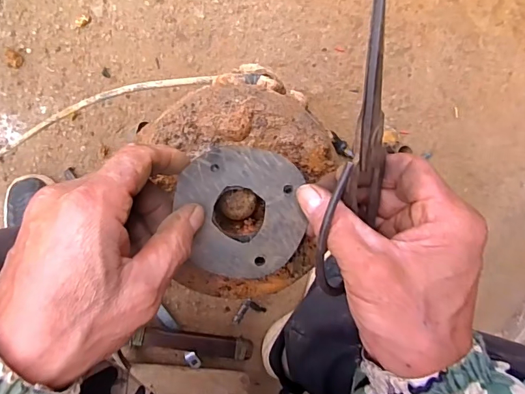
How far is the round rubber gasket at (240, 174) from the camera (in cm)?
26.0
